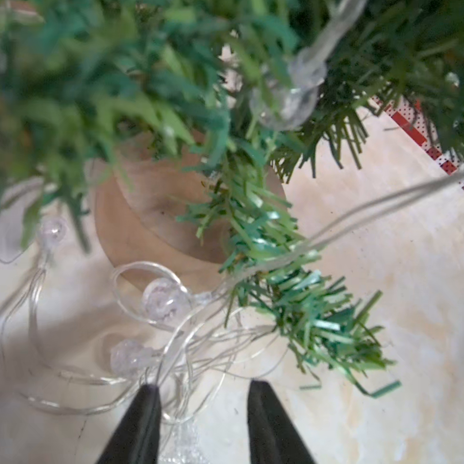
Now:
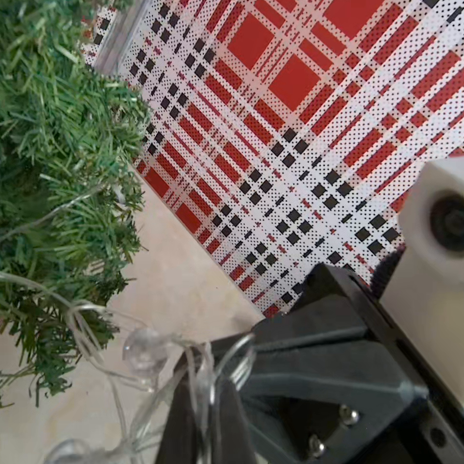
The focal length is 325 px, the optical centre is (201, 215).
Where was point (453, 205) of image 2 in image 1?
moved
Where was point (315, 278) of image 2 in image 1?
moved
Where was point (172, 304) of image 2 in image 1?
[433, 235]
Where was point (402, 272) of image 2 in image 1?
out of view
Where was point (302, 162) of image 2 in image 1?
out of view
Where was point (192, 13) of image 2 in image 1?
out of view
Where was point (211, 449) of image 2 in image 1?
on the gripper
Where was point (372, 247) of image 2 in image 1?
out of view
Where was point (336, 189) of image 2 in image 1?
out of view
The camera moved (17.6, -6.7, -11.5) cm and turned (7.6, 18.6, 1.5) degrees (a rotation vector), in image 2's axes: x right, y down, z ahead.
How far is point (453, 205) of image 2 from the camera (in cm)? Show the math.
In image 1: it moved, so can't triangulate
Depth ~ 10.4 cm
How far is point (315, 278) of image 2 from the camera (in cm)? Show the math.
In image 1: it moved, so can't triangulate
Depth ~ 17.0 cm
